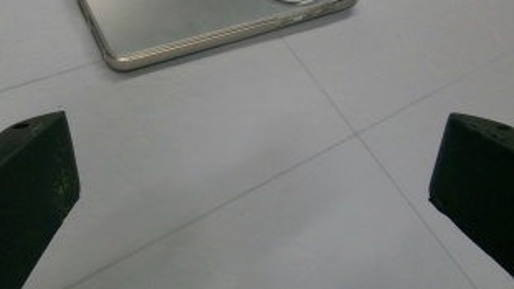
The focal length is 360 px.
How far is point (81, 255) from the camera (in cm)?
13.7
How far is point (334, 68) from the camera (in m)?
0.21
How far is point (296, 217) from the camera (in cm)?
16.2
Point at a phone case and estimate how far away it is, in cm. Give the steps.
Location: (169, 7)
Opposite edges: (83, 14), (326, 14)
Size in pixels = 326 - 83 = 243 px
True size: about 14.0 cm
Depth = focal length * true size / size in pixels = 360 * 14.0 / 243 = 20.7 cm
